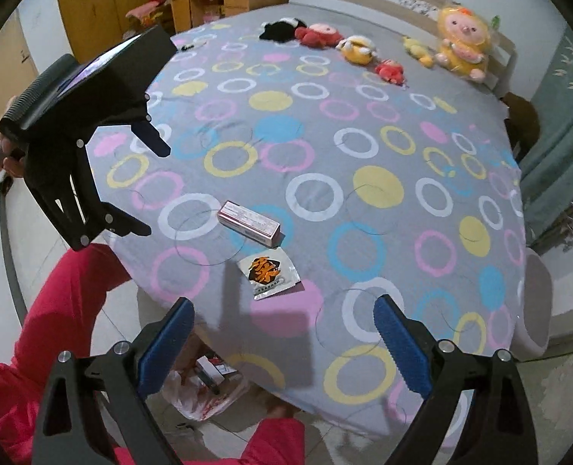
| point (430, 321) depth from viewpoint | 33.4cm. |
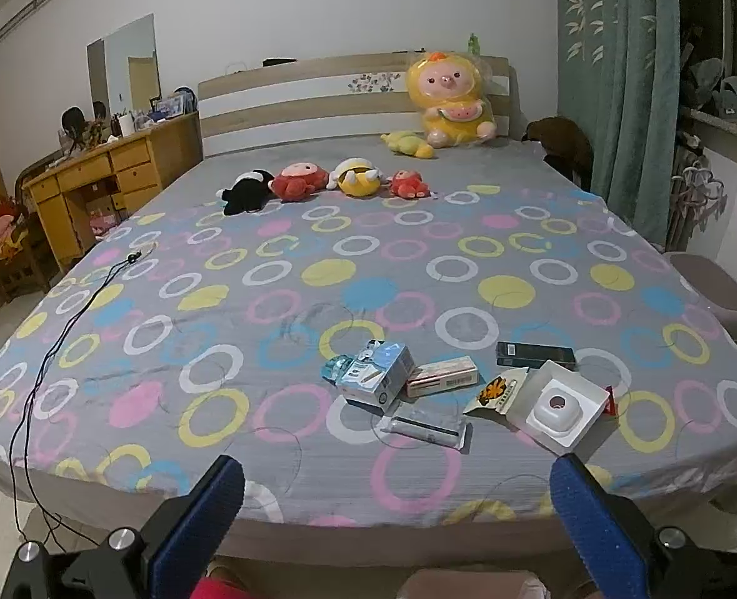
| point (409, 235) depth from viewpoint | 92.3cm. |
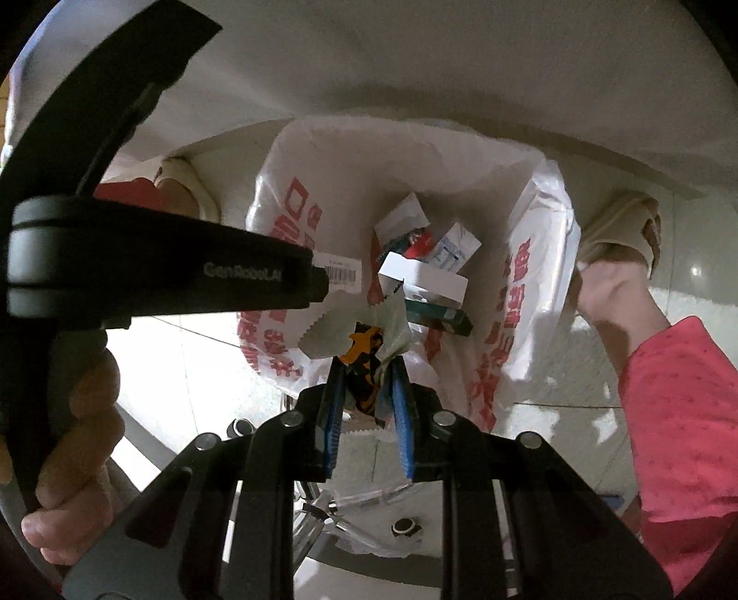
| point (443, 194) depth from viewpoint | 28.6cm. |
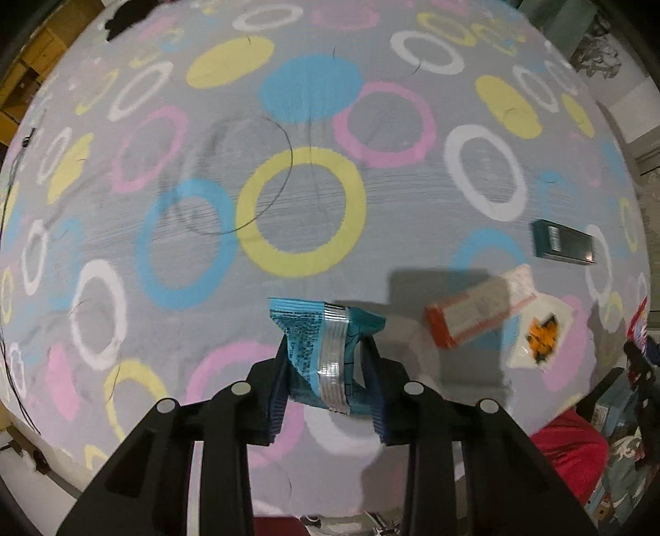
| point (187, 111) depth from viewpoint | 19.3cm. |
